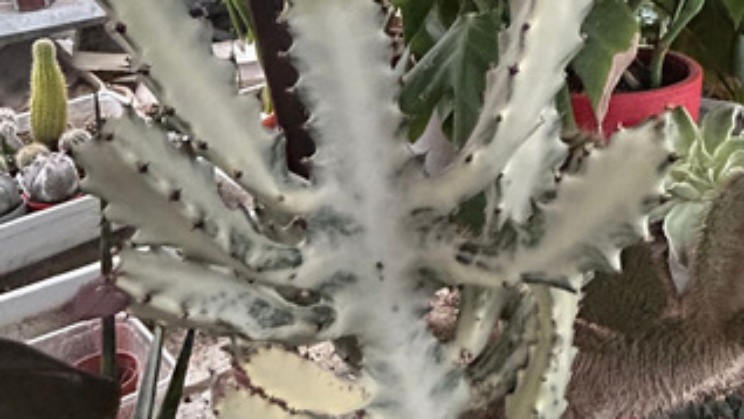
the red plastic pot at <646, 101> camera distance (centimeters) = 96
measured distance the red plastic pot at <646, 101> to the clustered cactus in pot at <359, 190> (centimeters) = 53
